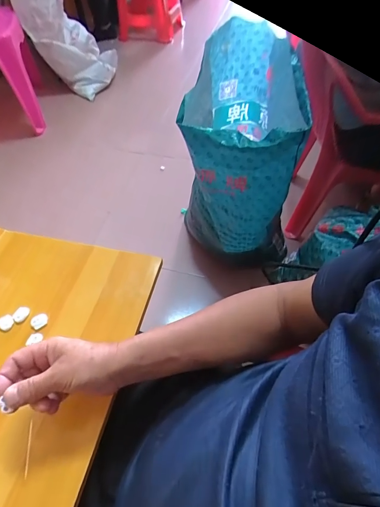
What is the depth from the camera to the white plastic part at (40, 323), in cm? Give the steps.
Edges: (31, 327), (47, 316)
Actual size parallel to the image plane ≈ 2.9 cm
Size in the image = sqrt((47 - 31)^2 + (327 - 316)^2) = 19 px
Focal length ≈ 330 px
Depth = focal length * actual size / size in the image = 330 * 2.9 / 19 = 50.4 cm
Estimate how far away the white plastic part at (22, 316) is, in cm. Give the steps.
Edges: (28, 307), (14, 322)
Actual size parallel to the image plane ≈ 3.0 cm
Size in the image = sqrt((28 - 14)^2 + (322 - 307)^2) = 21 px
Depth = focal length * actual size / size in the image = 330 * 3.0 / 21 = 47.1 cm
